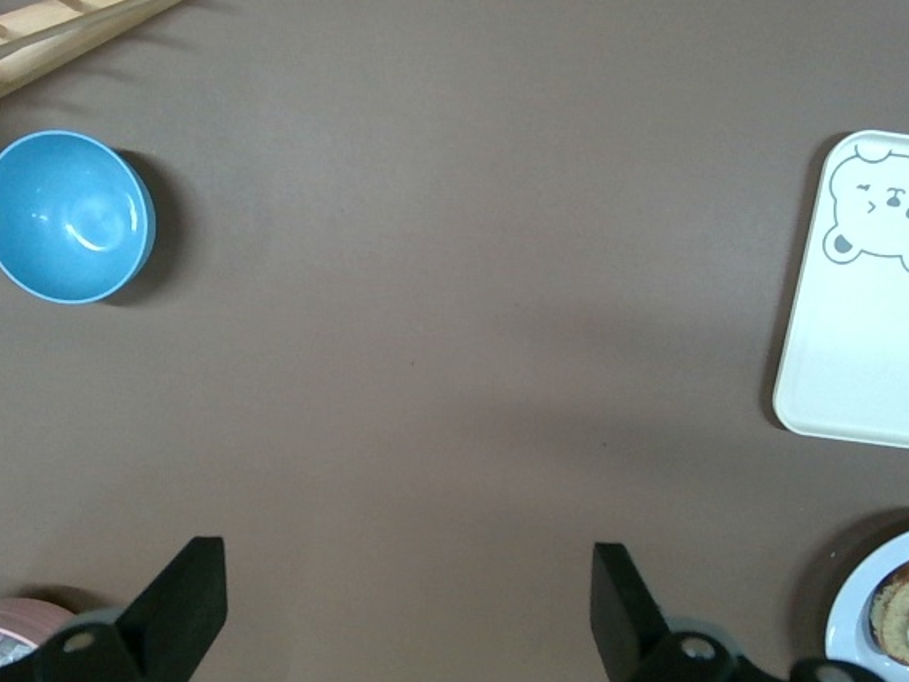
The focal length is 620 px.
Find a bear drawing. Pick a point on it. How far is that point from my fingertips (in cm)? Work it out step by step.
Where the fingertips would meet: pixel (410, 574), depth: about 16.4 cm
Bear drawing: pixel (895, 199), depth: about 52.8 cm
Ahead = object depth - fingertip depth = 52.8 - 16.4 = 36.4 cm
Right of the fingertips: about 39.3 cm
Down from the fingertips: about -18.2 cm
Distance = sqrt(ahead^2 + right^2 + down^2) = sqrt(36.4^2 + 39.3^2 + (-18.2)^2) = 56.6 cm
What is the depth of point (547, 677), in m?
0.600
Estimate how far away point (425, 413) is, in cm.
56.1
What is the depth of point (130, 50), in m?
0.514
